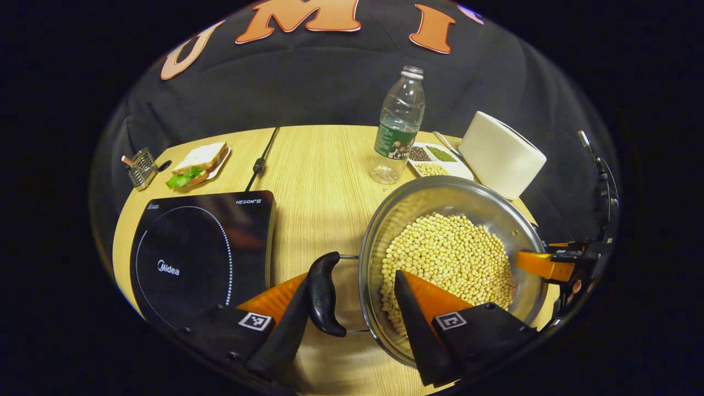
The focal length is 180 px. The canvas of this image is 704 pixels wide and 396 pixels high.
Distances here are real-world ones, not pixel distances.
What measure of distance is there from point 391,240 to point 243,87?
52.4cm

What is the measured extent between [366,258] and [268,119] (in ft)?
1.586

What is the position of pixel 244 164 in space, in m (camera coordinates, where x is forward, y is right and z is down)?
(0.306, -0.223, -0.083)

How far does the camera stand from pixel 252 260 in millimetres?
138

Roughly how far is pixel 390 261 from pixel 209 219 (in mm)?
230

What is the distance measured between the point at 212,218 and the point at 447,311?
0.248 meters

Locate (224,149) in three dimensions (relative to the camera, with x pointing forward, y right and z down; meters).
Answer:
(0.303, -0.289, -0.128)

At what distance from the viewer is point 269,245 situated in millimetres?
161

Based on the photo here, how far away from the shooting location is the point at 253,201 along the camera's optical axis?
188 mm

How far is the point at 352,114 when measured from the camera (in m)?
0.436

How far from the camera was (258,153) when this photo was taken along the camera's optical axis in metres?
0.334

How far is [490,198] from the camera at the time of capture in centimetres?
20.4

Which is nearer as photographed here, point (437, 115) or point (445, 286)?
point (445, 286)

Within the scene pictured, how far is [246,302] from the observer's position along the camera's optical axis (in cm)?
7.9

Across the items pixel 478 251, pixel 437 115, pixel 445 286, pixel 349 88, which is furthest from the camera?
pixel 437 115

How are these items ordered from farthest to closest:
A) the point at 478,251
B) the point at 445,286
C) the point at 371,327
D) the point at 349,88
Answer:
the point at 349,88, the point at 478,251, the point at 445,286, the point at 371,327

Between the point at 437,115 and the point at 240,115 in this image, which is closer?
the point at 240,115

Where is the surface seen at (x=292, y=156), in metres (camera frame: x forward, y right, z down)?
(0.340, -0.123, -0.101)

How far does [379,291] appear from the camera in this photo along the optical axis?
16.6 centimetres

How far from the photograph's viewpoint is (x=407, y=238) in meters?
0.216

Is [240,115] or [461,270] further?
[240,115]

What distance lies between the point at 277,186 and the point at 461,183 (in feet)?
0.958

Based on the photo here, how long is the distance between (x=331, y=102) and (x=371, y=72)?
145 mm
